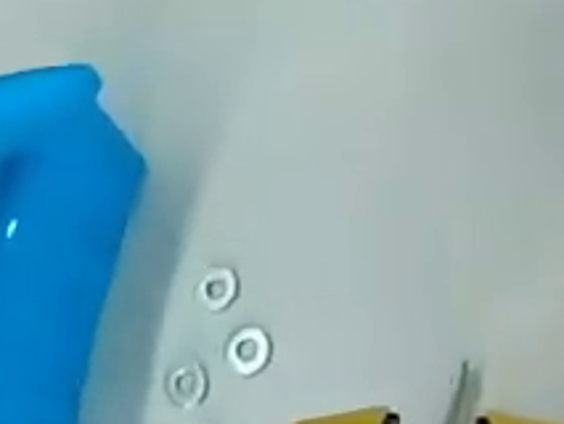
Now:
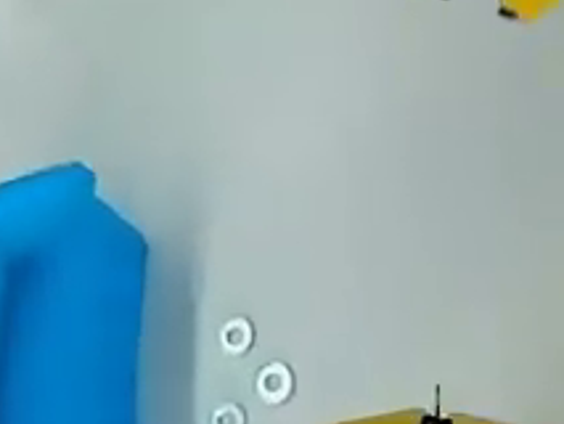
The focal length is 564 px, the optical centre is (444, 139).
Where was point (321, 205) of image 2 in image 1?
[347, 162]
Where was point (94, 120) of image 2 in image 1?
[124, 30]
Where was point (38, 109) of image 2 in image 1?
[71, 11]
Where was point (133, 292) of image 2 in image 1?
[118, 217]
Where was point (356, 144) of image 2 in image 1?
[400, 102]
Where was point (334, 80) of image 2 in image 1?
[390, 31]
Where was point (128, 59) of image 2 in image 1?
out of view
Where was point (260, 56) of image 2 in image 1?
out of view
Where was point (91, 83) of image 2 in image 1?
out of view
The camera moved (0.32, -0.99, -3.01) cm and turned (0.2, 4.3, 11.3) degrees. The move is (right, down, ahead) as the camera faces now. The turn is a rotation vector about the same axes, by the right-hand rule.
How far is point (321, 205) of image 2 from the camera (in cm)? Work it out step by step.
Match in image 1: (347, 162)
Lens distortion: small
Without the rotation = (347, 162) rotated by (-0.2, -4.3, -11.3) degrees = (310, 187)
Disparity in y = 187 - 205 = -18 px
Pixels from centre = 187 - 139 = 48 px
Depth = (focal length * move down - pixels from centre * move ahead) / disparity = (564 * (-0.99) - 48 * (-3.01)) / (-18) = (-558.36 - (-144.48)) / (-18) = -413.88 / (-18) = 23.0 cm
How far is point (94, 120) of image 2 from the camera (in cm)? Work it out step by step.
Match in image 1: (124, 30)
Lens distortion: too large to triangulate
Depth ~ 28.3 cm
